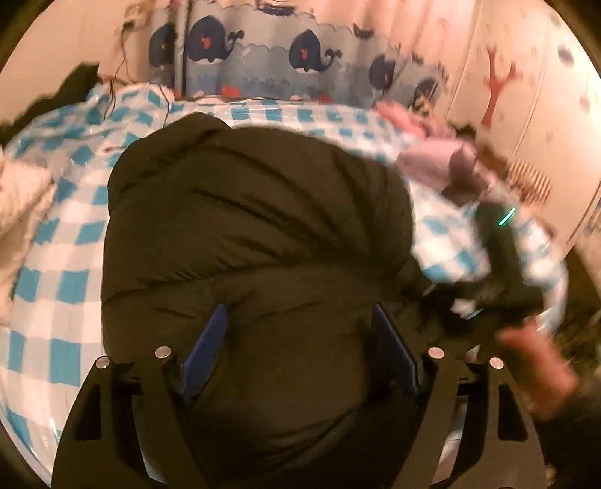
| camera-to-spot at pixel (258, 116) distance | 64.3 centimetres |
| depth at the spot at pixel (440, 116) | 130.0 centimetres |
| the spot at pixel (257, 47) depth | 69.0 centimetres |
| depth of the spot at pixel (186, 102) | 61.8 centimetres |
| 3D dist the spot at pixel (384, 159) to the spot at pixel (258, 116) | 43.5 centimetres |
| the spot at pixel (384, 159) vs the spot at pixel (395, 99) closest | The spot at pixel (384, 159) |
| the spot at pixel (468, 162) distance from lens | 55.0 centimetres |
